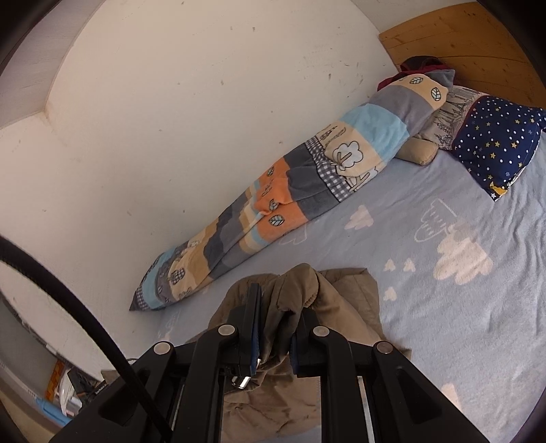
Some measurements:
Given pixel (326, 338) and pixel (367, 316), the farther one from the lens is pixel (367, 316).
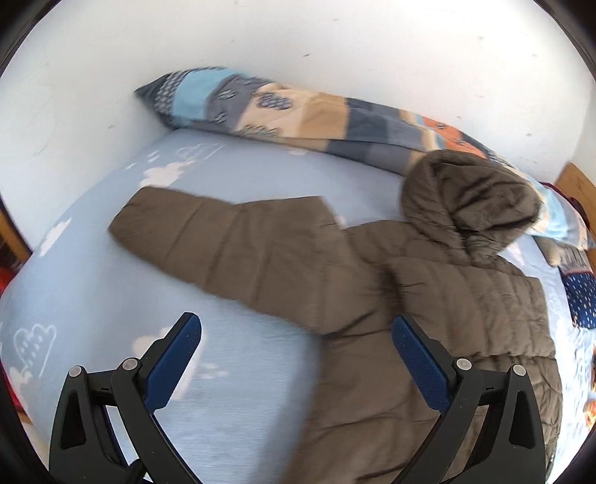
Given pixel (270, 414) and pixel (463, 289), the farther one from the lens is pixel (463, 289).
